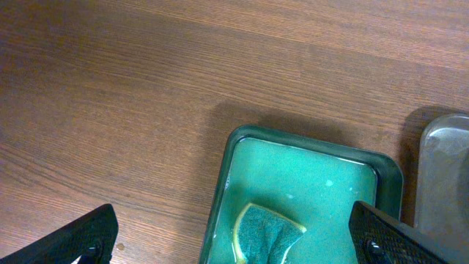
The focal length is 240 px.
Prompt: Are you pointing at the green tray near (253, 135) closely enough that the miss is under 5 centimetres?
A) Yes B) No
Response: B

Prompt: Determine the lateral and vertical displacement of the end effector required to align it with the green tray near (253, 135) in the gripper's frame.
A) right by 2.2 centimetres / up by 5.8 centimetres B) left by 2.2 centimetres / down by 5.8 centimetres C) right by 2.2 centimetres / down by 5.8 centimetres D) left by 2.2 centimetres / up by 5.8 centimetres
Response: C

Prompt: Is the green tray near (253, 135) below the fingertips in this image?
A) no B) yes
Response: A

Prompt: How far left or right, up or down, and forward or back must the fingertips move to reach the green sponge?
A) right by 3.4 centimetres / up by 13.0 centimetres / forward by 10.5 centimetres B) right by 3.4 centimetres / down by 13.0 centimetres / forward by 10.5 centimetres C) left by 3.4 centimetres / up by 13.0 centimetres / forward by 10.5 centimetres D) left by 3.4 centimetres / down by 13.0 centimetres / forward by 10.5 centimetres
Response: B

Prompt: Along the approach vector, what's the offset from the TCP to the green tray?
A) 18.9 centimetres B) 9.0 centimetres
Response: A

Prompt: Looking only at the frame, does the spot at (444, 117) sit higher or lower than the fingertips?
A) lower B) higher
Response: B

